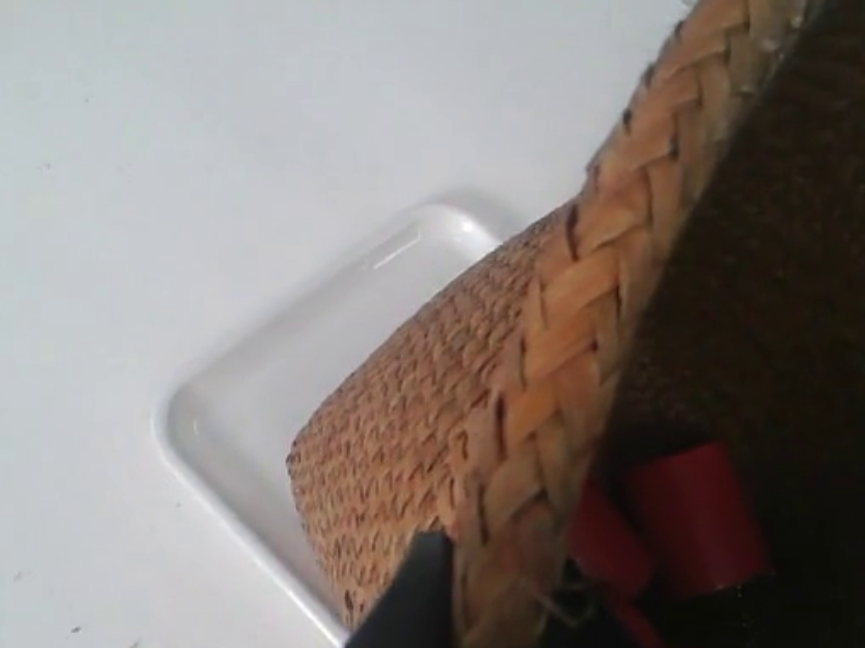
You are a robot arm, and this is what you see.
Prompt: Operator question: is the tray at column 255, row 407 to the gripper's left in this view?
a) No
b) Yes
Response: b)

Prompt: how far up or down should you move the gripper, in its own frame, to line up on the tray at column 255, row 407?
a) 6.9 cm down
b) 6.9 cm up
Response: a)

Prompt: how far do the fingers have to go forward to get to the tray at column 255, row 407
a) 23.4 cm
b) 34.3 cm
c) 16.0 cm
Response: a)

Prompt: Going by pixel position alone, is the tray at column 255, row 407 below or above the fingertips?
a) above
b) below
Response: a)

